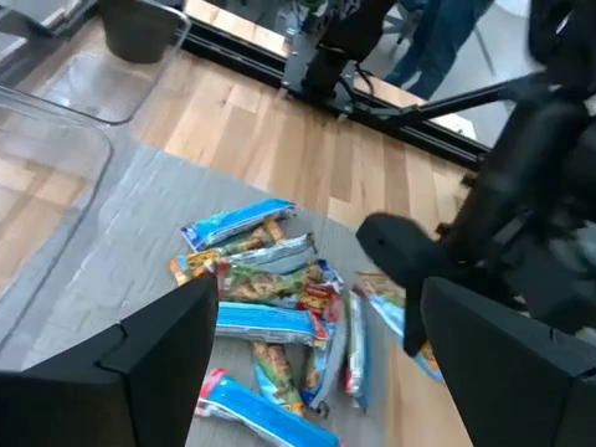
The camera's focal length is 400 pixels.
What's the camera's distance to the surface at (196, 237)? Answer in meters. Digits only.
0.43
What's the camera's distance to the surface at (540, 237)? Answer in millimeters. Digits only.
252
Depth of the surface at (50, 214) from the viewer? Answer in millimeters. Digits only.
390
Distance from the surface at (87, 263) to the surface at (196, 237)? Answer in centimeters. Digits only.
11
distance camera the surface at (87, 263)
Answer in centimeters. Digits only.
37
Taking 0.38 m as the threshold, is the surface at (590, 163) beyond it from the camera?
No.
